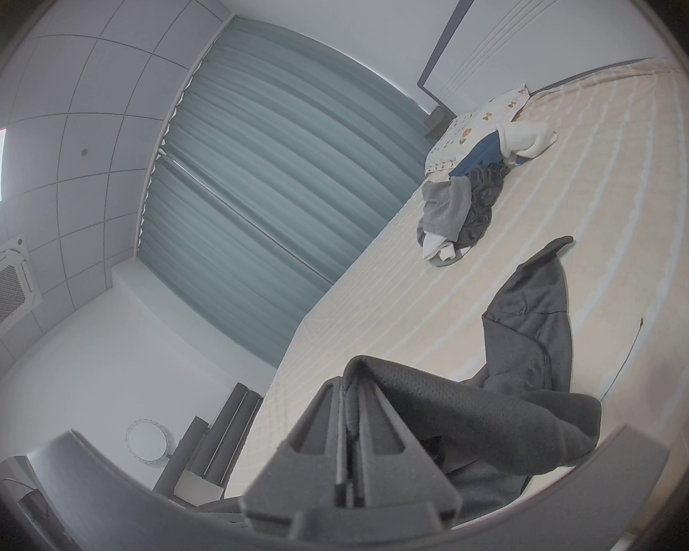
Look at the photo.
| viewer distance to the point at (x=231, y=320) | 2.34 m |
| the point at (x=201, y=252) farther than the point at (x=452, y=344) by | 1.68 m |
| depth order the point at (x=270, y=307) vs the point at (x=305, y=362) - farther | the point at (x=270, y=307) |
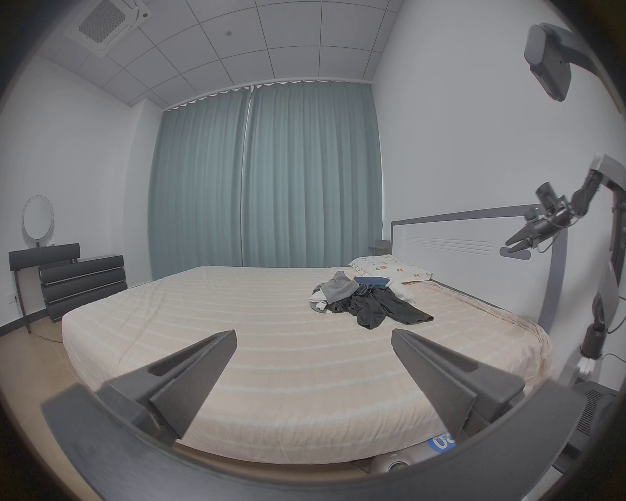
| viewer distance to the point at (x=282, y=190) | 1.91 m |
| the point at (x=297, y=253) farther than the point at (x=444, y=237) by | 1.12 m |
| depth order the point at (x=412, y=315) vs the point at (x=276, y=143) - farther | the point at (x=276, y=143) |
